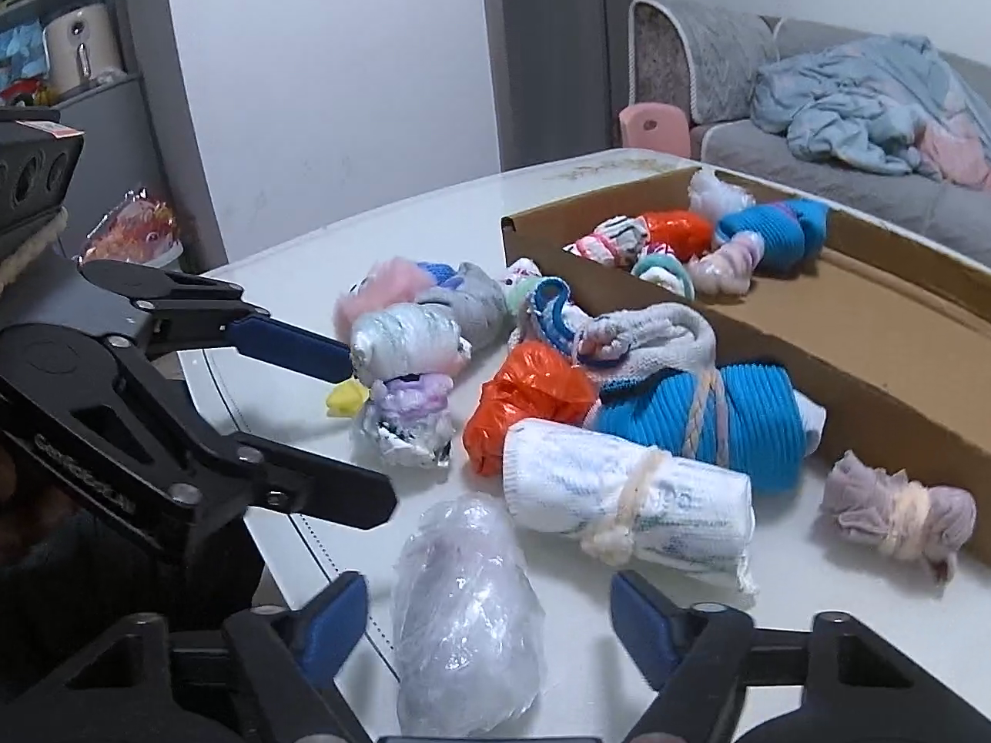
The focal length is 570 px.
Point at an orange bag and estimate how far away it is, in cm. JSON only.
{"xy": [537, 382], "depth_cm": 21.2}
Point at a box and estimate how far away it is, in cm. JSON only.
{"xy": [935, 368], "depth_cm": 25.6}
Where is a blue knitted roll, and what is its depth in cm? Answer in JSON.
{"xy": [794, 225], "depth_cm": 32.3}
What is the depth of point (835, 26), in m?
1.142
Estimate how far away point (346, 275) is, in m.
0.419
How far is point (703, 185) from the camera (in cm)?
36.7
